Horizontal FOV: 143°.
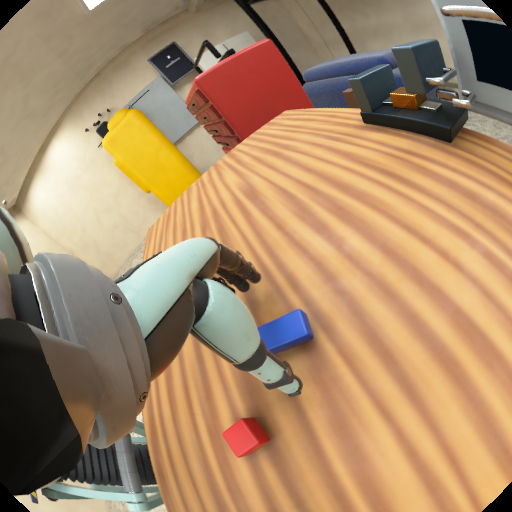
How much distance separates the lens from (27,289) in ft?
0.09

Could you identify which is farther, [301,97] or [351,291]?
[301,97]

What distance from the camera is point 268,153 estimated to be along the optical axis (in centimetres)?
45.5

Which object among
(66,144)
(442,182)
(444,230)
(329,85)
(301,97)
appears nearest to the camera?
(444,230)

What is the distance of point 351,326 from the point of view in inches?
6.12

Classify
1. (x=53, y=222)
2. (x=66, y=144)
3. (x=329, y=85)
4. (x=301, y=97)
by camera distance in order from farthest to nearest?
(x=53, y=222), (x=66, y=144), (x=329, y=85), (x=301, y=97)

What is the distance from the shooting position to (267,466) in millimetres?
112

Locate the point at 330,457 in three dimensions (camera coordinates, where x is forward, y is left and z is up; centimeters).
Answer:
(9.6, -5.8, -15.6)

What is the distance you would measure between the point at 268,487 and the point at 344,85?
8.391ft

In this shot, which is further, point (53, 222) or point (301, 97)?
point (53, 222)

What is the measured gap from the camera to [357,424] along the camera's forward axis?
0.10m

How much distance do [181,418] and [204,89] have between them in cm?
128.9

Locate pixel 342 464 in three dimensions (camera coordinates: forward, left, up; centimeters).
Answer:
(8.7, -6.6, -15.8)

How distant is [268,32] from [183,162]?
2386 millimetres

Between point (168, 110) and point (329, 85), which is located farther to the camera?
point (168, 110)

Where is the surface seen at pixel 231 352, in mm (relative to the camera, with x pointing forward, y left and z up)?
(92, 12, -47)

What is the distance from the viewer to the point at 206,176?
0.63 m

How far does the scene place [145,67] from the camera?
2.09 m

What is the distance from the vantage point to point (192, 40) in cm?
205.9

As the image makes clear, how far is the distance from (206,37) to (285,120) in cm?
393.4

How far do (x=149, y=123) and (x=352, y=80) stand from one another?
335.8 cm

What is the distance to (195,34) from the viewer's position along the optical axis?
78.42 inches

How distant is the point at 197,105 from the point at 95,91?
312.4 centimetres
